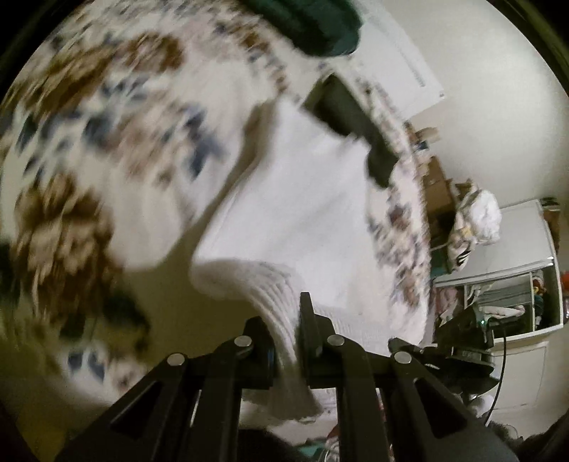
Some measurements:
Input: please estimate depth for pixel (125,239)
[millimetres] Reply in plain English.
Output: It's roughly 174 mm from the lens.
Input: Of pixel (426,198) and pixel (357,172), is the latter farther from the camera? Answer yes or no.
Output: no
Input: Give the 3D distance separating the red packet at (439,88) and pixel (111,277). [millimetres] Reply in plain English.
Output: This photo doesn't show any red packet.
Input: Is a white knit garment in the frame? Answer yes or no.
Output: yes
